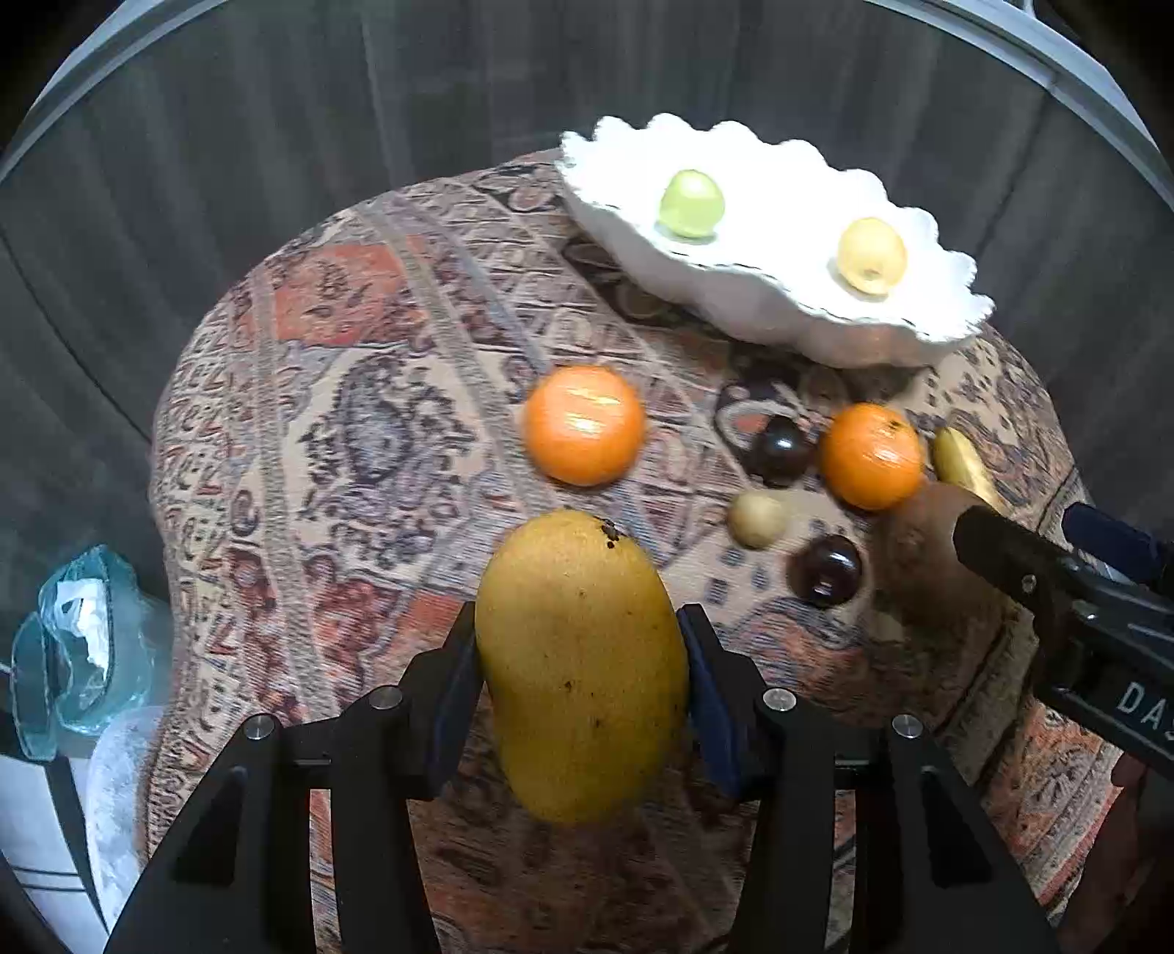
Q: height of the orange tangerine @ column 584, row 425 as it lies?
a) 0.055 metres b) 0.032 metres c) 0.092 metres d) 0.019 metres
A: b
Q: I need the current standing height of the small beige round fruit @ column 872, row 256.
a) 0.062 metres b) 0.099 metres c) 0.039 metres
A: a
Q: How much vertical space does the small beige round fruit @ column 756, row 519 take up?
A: 0.017 metres
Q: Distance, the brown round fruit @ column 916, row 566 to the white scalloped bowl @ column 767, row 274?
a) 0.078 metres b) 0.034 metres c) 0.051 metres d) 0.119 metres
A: d
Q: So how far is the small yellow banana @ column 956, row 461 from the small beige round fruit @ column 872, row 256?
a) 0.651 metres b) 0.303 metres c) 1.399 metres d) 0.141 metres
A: d
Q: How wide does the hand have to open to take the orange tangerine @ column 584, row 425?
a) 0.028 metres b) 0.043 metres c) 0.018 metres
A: b
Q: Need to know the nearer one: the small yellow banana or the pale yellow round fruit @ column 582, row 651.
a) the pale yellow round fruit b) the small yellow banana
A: a
